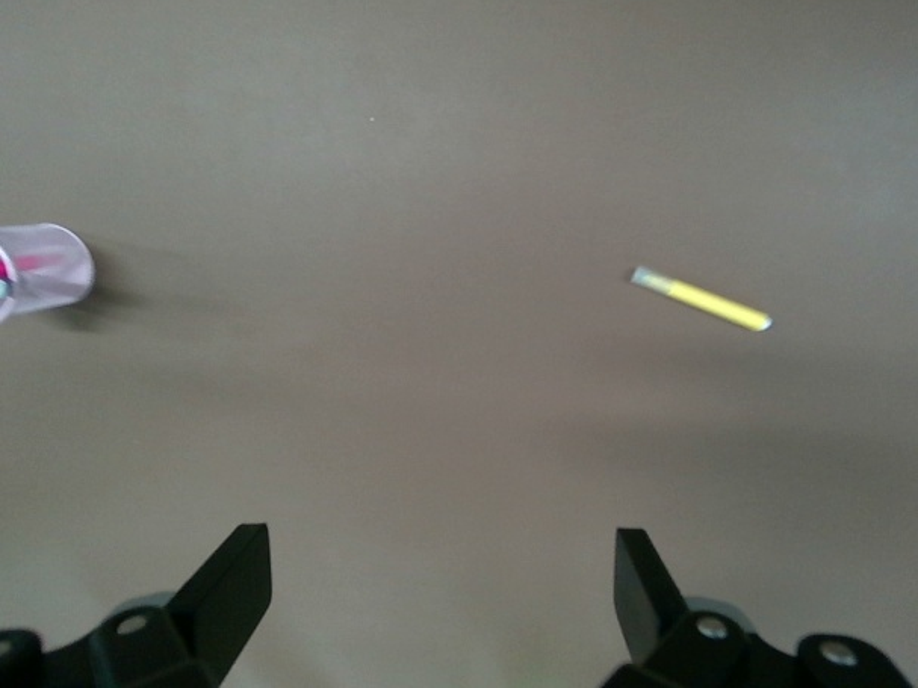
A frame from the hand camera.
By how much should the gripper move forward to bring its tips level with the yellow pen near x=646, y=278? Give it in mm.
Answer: Approximately 391 mm
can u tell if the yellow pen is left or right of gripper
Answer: Right
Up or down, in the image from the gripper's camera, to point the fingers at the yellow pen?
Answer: Up
